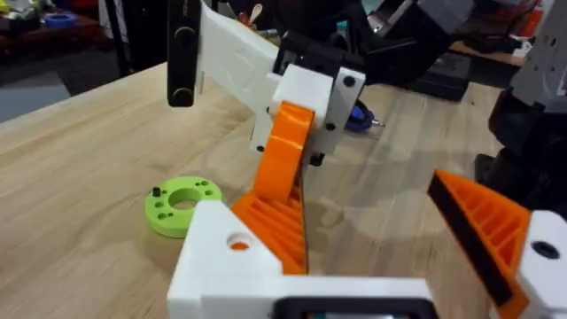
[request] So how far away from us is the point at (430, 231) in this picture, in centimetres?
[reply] ~39.0 cm
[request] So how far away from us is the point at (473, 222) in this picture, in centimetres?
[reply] ~12.2 cm
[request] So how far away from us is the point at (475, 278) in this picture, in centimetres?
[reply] ~34.0 cm
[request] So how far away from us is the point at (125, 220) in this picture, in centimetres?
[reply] ~36.3 cm
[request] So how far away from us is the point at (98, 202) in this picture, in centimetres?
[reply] ~38.2 cm
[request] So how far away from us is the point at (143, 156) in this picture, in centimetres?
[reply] ~46.1 cm
